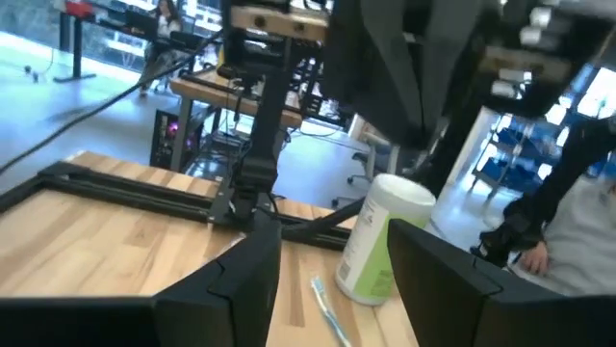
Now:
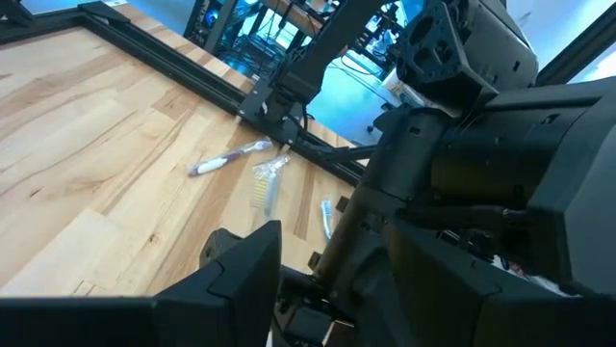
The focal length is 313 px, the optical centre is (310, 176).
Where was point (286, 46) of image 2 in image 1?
[248, 131]
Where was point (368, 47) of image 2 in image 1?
[321, 111]
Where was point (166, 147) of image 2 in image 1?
[144, 280]
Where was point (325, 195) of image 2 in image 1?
[313, 272]
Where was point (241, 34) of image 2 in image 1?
[204, 134]
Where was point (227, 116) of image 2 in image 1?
[199, 225]
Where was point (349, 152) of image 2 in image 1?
[326, 220]
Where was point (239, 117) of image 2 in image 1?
[210, 223]
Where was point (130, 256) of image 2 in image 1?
out of view
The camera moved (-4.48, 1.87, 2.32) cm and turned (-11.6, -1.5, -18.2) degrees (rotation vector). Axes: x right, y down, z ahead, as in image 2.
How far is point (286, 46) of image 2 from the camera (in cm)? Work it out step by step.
In image 1: (248, 131)
Lens distortion: small
Corrected for the turn = (248, 131) rotated by (11.6, 1.5, 18.2) degrees = (281, 48)
Disparity in x = 281 - 286 = -5 px, too small to triangulate
Depth ≈ 291.7 cm
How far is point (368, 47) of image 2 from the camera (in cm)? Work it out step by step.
In image 1: (321, 111)
Lens distortion: small
Corrected for the turn = (321, 111) rotated by (11.6, 1.5, 18.2) degrees = (362, 51)
Disparity in x = 362 - 368 = -6 px, too small to triangulate
Depth ≈ 199.4 cm
